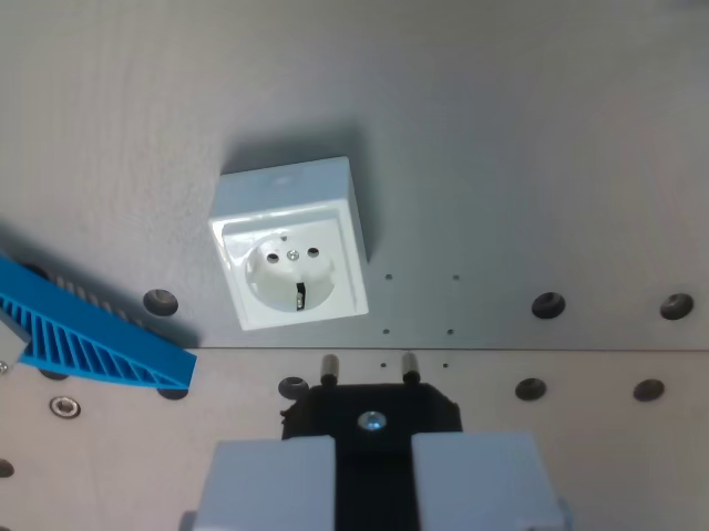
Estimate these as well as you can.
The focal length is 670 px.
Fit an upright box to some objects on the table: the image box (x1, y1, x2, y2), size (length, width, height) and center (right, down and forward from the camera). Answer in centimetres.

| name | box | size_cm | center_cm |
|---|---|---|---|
| white power socket | [209, 157, 368, 330] | [6.0, 5.6, 4.8] | [-2.6, -1.2, 30.0] |

